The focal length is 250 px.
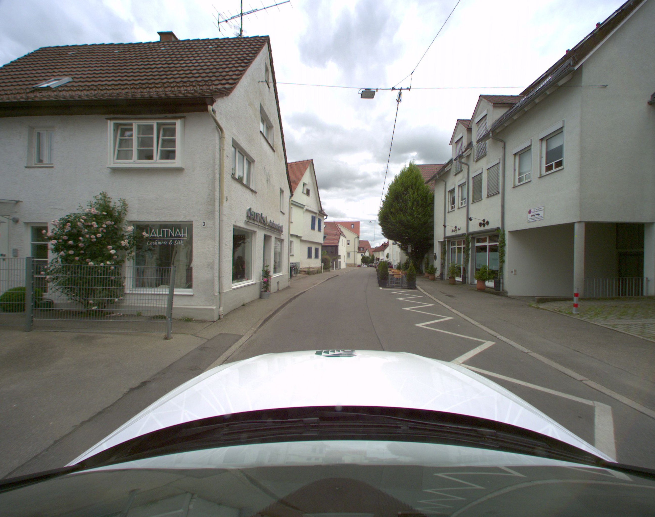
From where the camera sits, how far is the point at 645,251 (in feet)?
27.5

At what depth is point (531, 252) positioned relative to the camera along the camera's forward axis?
1142cm

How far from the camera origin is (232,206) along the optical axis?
21.3 feet

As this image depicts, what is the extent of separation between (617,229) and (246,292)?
16.5 meters

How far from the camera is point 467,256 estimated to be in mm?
14605

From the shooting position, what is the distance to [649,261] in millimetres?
8281

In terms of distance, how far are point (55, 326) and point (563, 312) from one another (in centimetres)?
1172

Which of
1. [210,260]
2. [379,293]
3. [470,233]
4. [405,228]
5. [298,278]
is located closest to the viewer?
[210,260]

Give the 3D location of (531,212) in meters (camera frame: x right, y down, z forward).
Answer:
(8.22, -1.82, 10.11)

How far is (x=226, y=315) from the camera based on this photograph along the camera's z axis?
6.06 m

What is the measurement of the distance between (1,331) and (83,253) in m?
1.77

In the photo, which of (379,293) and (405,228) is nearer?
(379,293)

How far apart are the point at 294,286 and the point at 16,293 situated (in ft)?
31.0

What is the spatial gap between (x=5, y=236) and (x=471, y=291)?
15.9m

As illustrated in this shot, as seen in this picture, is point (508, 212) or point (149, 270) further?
point (508, 212)

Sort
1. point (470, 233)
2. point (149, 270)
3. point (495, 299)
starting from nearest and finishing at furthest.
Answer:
point (149, 270) → point (495, 299) → point (470, 233)

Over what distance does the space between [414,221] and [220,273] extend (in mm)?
17406

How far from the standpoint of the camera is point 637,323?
541 centimetres

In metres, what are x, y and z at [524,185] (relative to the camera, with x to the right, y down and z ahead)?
(8.22, -3.01, 10.47)

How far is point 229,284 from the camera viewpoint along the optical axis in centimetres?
642

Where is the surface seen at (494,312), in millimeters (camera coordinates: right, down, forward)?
(4645, 1555, 6994)

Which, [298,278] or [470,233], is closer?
[470,233]

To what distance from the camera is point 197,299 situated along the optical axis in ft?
18.8
